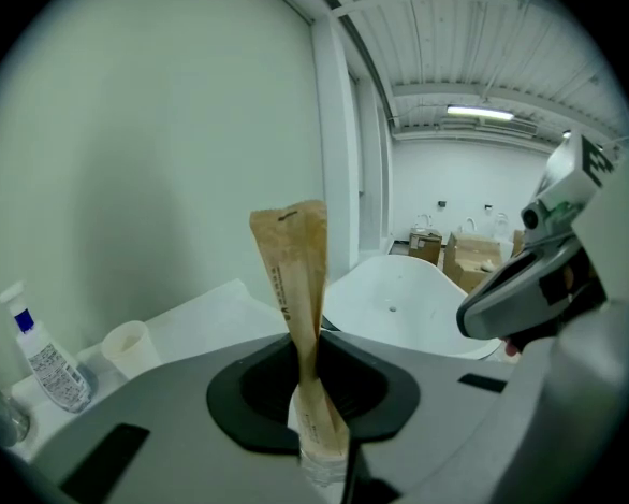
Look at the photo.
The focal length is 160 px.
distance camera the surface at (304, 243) 0.096 m
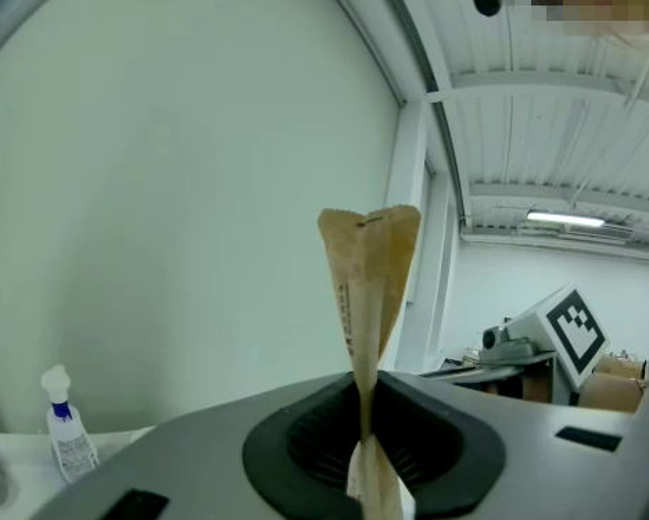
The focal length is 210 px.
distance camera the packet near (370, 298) 0.090 m
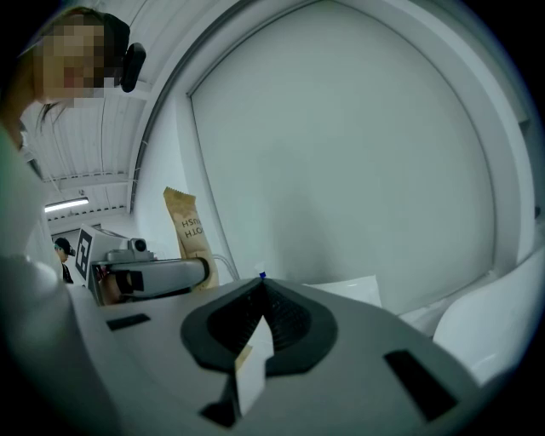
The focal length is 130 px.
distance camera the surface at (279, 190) 0.573 m
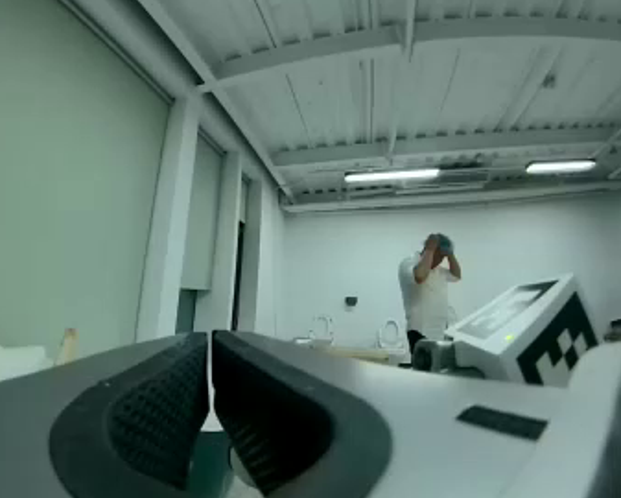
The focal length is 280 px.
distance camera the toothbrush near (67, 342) 0.619 m
